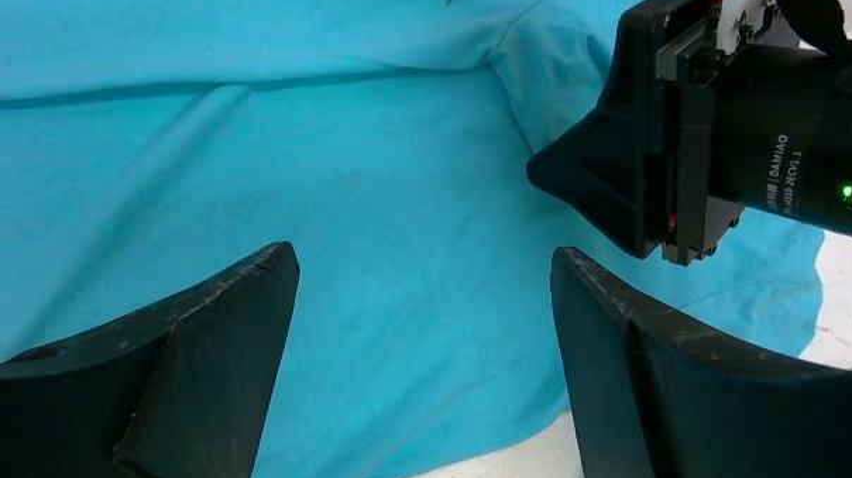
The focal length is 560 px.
Q1. how far forward along the approach axis is the cloth at pixel (284, 106) relative to the finger tips
In cm, please.
A1. 10.7 cm

Q2. In order to align with the cloth at pixel (284, 106), should the arm translate left or right?
A2. left

